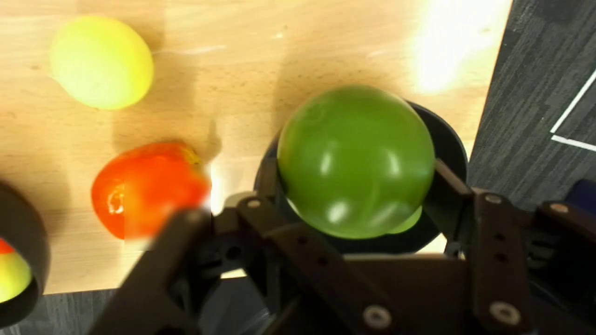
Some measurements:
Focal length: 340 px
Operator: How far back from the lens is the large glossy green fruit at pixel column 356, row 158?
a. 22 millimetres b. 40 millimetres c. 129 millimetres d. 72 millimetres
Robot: c.
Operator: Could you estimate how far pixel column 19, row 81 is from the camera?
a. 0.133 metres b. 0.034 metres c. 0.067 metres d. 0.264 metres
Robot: d.
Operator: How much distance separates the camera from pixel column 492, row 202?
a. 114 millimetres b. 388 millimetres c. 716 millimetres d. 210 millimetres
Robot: a.
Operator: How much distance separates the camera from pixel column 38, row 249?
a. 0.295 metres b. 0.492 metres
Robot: a.
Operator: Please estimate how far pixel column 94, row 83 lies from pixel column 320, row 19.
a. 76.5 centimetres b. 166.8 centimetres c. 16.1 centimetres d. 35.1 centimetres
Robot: c.
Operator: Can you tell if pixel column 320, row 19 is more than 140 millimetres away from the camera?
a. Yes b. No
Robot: a.
